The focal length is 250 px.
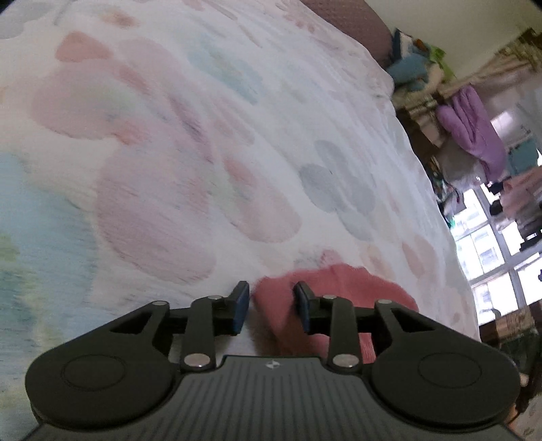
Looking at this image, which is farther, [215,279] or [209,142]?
[209,142]

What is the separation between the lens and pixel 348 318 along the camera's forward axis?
8.5 centimetres

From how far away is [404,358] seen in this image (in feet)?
0.18

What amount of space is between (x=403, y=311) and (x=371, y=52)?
1963mm

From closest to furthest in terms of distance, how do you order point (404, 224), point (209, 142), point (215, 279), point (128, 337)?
point (128, 337) → point (215, 279) → point (209, 142) → point (404, 224)

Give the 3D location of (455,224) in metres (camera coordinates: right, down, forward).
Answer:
(2.329, -0.017, 2.555)

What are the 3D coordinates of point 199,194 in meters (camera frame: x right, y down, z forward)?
(-0.048, -0.021, 0.163)

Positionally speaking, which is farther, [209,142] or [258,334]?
[209,142]

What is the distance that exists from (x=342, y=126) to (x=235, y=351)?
487 millimetres

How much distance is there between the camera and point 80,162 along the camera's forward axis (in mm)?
110

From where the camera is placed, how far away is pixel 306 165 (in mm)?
315

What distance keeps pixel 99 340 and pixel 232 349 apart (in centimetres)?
8.0

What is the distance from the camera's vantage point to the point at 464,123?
1228 mm

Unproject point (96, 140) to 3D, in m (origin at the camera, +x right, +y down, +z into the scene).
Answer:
(-0.107, -0.052, 0.121)

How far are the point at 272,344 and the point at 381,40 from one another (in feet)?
6.76

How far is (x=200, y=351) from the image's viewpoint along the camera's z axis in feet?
0.21

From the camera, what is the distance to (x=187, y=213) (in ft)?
0.49

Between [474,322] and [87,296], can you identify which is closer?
[87,296]

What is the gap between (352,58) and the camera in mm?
1161

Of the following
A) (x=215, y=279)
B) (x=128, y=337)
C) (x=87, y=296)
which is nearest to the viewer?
(x=128, y=337)

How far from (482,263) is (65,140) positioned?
325.0 centimetres

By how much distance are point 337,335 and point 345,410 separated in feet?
0.11

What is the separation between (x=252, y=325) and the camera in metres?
0.14
